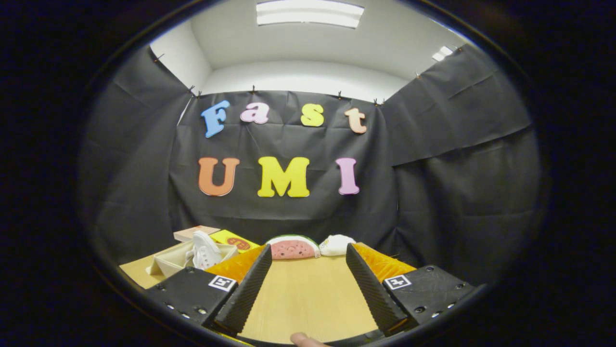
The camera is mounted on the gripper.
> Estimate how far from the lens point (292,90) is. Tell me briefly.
Point (292,90) appears at a camera distance of 49.8 in.
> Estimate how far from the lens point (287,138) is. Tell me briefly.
Point (287,138) appears at a camera distance of 43.8 in.
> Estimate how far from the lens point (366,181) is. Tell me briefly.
Point (366,181) appears at a camera distance of 42.8 in.
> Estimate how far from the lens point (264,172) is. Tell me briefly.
Point (264,172) appears at a camera distance of 40.9 in.
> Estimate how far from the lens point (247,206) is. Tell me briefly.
Point (247,206) appears at a camera distance of 37.9 in.
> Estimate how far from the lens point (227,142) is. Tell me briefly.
Point (227,142) appears at a camera distance of 41.5 in.
